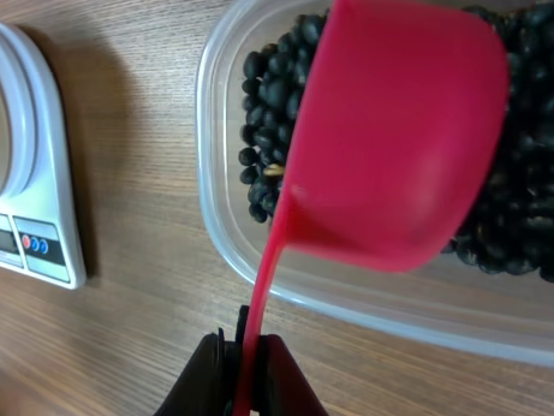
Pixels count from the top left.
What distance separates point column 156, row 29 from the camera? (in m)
0.243 meters
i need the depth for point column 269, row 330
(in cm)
25.1 centimeters
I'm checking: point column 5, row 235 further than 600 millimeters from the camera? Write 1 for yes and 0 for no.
0
